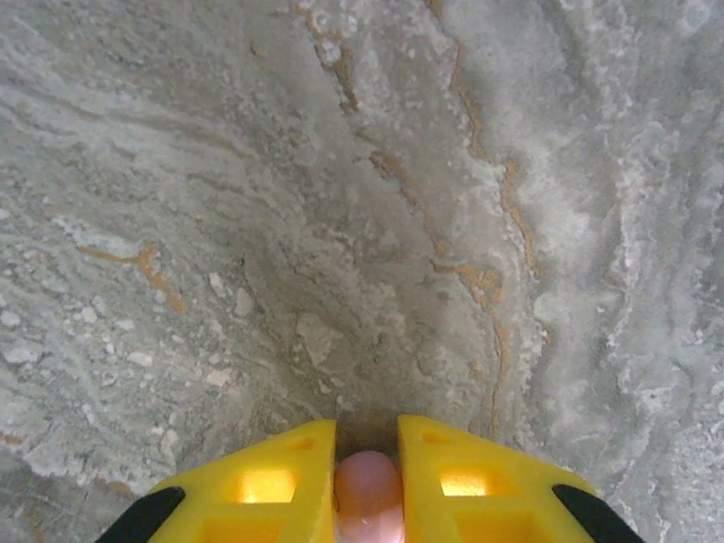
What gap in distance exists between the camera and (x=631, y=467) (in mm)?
102

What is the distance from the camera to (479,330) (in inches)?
3.50

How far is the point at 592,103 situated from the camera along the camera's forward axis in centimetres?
7.6

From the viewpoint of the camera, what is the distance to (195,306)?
0.275 ft

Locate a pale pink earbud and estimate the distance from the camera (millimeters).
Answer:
(368, 496), 83 millimeters

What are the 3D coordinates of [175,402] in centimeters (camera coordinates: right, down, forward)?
(-3.9, 2.7, 9.0)

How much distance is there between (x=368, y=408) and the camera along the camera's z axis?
9.3 centimetres

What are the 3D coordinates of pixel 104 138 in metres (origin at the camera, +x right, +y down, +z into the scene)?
(-0.044, -0.023, 0.074)

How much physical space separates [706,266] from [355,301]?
7.0 cm

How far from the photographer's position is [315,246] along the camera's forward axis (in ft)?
0.27

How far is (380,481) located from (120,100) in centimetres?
8.2

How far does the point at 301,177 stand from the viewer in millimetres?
78

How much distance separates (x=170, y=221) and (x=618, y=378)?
9.6cm

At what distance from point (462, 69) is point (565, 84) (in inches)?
0.72

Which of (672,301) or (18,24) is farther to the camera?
(672,301)

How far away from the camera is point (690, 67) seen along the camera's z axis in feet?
0.25
